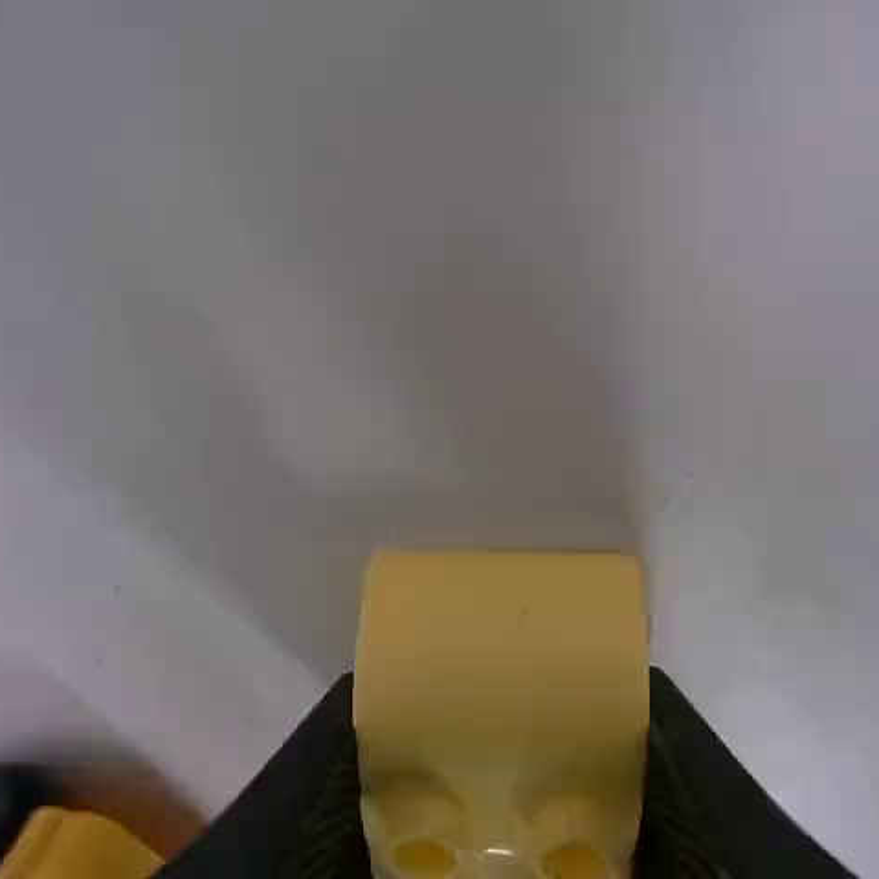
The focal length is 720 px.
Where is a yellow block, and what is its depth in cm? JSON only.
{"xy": [500, 712], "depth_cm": 7.4}
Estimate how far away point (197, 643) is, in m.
0.091
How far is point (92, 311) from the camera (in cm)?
6.8
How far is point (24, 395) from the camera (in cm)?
7.2
